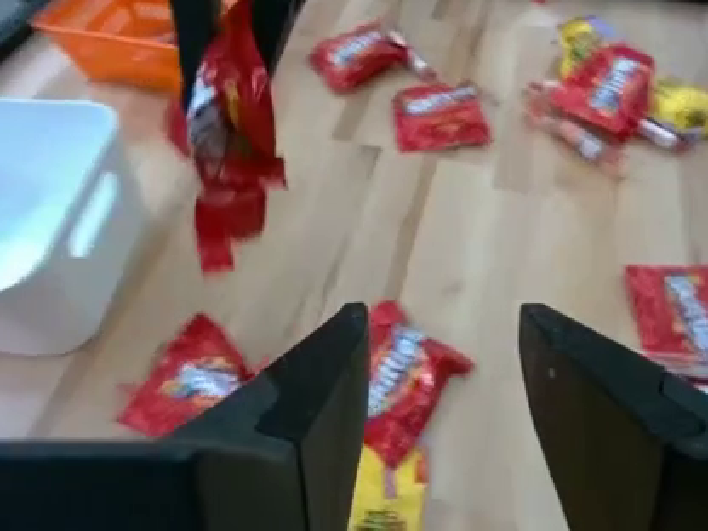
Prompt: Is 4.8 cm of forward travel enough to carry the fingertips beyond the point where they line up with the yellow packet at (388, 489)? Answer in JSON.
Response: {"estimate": false}

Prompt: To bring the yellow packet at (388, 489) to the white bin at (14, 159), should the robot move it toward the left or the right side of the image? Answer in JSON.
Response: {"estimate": "left"}

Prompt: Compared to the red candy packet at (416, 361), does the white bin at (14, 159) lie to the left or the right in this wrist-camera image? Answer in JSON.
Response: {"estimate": "left"}

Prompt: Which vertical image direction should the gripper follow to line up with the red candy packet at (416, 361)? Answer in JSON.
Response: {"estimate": "down"}

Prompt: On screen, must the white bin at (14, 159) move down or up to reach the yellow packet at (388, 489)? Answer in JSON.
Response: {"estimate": "down"}

